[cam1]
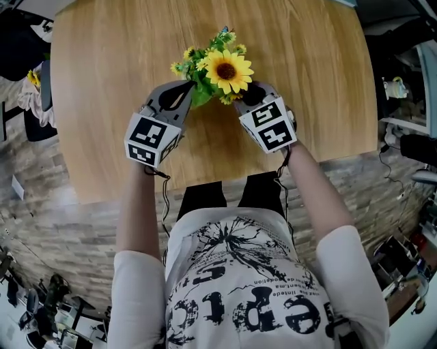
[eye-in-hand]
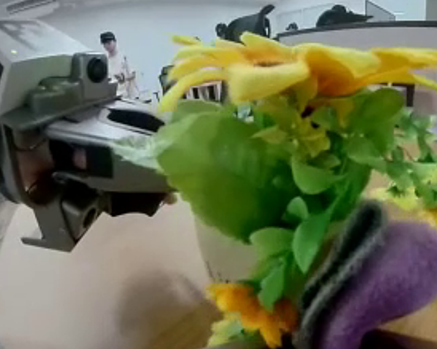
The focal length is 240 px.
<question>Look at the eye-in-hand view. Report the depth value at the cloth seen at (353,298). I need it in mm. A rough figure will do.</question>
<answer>67 mm, roughly.</answer>
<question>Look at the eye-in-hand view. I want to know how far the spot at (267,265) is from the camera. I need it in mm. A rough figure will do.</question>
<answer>About 88 mm.</answer>
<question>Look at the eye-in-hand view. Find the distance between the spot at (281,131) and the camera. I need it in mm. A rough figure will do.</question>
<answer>Approximately 87 mm.</answer>
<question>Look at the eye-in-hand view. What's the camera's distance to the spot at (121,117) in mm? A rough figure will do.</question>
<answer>Maybe 189 mm.</answer>
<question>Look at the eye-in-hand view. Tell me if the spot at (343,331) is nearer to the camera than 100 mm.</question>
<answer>yep</answer>
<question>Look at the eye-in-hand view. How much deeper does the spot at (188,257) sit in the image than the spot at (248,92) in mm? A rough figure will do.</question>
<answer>Roughly 152 mm.</answer>
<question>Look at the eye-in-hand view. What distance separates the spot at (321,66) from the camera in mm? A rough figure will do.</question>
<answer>Maybe 79 mm.</answer>
